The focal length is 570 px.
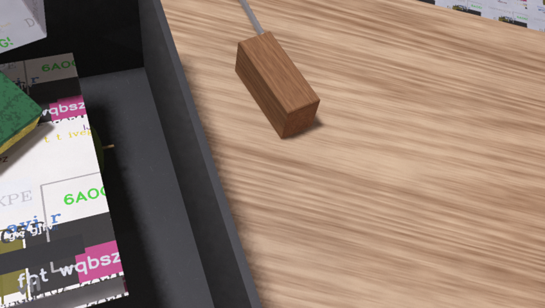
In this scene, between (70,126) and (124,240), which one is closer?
(70,126)

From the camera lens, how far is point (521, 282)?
0.545m

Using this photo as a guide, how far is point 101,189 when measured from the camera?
39.4 centimetres

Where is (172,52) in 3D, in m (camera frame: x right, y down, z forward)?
(-0.073, -0.074, 0.416)

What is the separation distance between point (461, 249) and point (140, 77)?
37.1cm

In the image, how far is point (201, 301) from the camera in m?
0.493

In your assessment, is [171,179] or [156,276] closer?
[156,276]

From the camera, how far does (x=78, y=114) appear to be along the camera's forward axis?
0.444 meters

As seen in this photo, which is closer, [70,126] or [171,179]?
[70,126]

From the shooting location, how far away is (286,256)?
527 mm

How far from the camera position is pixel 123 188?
1.764 feet

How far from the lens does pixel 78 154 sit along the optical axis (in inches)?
16.33

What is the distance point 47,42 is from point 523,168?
1.649 ft

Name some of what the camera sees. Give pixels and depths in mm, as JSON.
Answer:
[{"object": "block", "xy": [276, 85], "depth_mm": 567}]

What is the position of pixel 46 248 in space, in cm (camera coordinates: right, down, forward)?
(-14.2, 5.9, 35.9)

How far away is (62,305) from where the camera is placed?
35.3 cm

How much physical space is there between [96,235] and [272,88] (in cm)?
25.5

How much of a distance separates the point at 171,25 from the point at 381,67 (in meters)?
0.246
